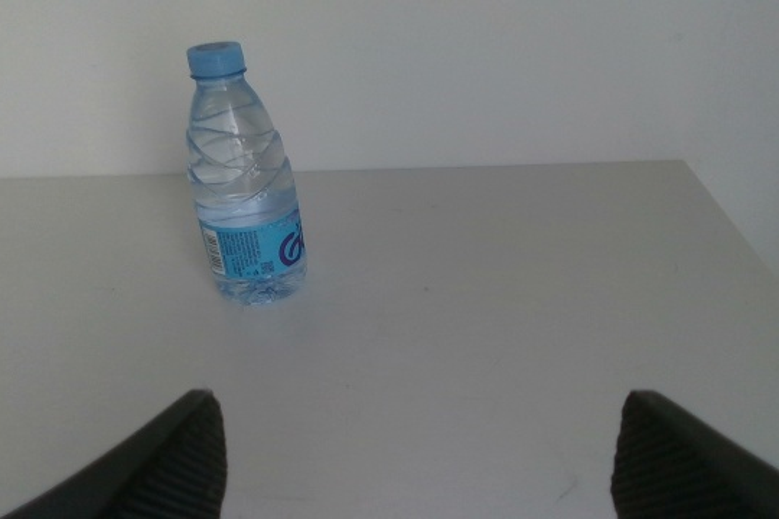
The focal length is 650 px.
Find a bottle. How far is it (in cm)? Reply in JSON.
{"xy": [241, 182], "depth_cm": 38.4}
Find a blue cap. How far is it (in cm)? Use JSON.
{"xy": [217, 58], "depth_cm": 36.2}
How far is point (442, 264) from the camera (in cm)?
47.7
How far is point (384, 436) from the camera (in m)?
0.326
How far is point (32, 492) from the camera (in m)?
0.308
